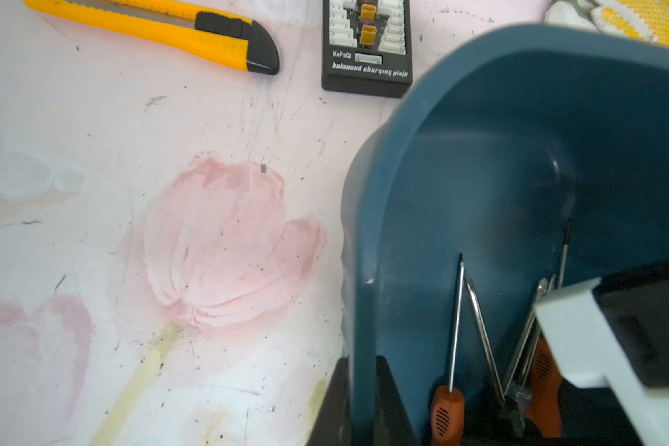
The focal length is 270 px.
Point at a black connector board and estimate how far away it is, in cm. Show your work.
Pixel: (367, 18)
Edges: (322, 44), (410, 44)
Size in the image = 410 - 322 = 88 px
Real size ≈ 6.8 cm
Depth = focal length × real size / size in the image = 270 × 6.8 / 88 = 20.9 cm
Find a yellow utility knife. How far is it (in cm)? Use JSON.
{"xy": [225, 38], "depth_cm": 18.0}
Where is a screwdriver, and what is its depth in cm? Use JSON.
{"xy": [446, 420], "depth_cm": 15.6}
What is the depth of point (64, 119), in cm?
17.0
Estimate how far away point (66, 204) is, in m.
0.163
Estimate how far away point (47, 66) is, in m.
0.172
